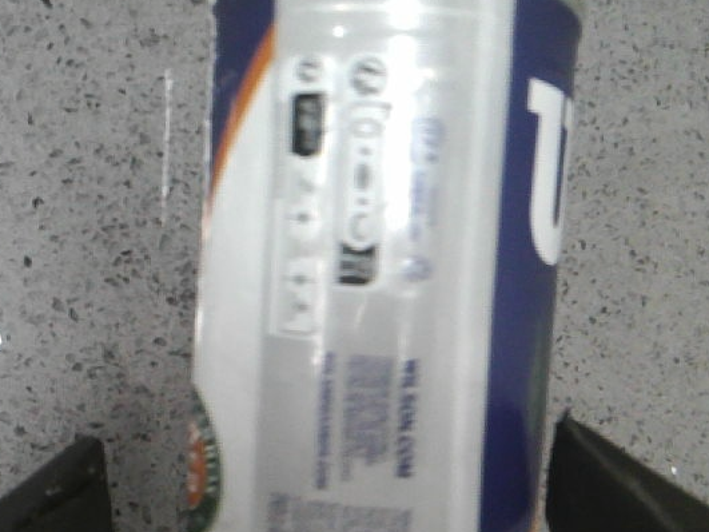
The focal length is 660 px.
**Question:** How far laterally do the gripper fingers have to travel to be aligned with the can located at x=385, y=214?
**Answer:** Right 0.2 in

